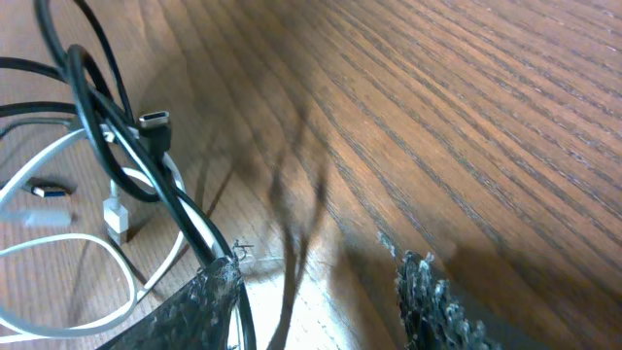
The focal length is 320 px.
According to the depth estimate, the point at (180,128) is 7.3in from the camera.
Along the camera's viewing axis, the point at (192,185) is 6.6in out.
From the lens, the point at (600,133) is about 4.3in away.
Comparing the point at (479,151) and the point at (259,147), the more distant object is the point at (259,147).
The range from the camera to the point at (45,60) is 10.8in.
